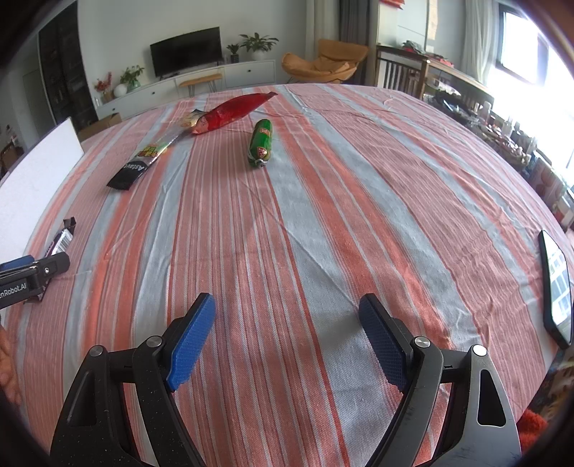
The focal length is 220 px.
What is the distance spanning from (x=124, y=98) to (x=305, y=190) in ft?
9.956

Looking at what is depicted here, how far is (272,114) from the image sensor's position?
310 millimetres

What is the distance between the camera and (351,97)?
39.9 cm

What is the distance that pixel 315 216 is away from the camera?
165 mm

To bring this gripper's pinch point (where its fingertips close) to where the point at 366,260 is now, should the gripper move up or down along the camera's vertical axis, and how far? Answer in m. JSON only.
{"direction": "up", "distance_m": 0.021}

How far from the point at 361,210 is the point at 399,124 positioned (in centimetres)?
25.6

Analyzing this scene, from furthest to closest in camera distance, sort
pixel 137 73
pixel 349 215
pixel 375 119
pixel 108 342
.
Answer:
pixel 137 73 > pixel 375 119 > pixel 349 215 > pixel 108 342

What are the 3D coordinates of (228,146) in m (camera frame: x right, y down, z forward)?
(-0.066, -0.108, 0.243)

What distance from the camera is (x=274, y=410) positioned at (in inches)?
3.28

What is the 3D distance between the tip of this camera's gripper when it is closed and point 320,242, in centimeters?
4.5

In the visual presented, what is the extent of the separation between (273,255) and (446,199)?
182 mm

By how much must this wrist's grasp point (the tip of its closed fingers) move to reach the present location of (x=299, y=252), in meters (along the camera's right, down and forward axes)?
(0.009, -0.027, 0.014)

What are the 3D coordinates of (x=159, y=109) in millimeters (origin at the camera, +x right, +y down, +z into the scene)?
(-308, -315, 416)

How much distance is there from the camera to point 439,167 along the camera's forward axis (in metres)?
0.219

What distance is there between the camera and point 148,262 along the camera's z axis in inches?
5.49

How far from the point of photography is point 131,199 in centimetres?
18.9

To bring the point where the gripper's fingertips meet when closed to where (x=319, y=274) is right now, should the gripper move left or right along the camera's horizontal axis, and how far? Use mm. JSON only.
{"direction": "right", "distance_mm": 21}

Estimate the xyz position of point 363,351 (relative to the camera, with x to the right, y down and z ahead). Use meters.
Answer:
(0.042, 0.060, 0.101)

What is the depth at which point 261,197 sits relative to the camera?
0.586 ft

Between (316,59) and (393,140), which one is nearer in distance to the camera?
(393,140)

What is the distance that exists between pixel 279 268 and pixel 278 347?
5.0 cm

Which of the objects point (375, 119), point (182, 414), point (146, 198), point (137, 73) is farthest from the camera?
point (137, 73)

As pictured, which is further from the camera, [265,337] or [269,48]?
[269,48]

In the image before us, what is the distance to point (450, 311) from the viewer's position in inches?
4.28

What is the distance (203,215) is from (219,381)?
12.3cm

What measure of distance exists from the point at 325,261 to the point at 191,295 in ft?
0.285

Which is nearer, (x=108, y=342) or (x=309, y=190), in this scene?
(x=108, y=342)
